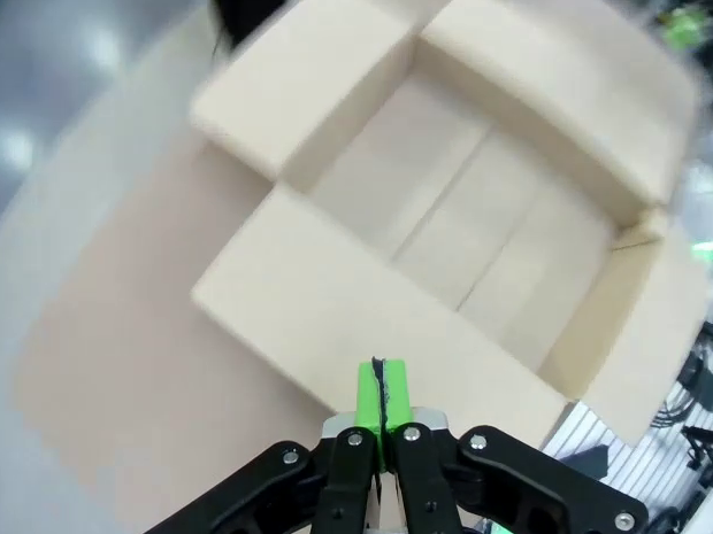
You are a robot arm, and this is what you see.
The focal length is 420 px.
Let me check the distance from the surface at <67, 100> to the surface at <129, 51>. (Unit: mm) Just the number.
351
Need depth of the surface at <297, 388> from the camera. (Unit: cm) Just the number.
44.4
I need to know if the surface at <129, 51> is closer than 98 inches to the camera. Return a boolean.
true
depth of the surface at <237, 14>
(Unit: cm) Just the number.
115.2
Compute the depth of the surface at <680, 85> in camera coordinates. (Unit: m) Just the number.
0.533
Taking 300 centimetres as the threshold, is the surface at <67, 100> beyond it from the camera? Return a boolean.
false
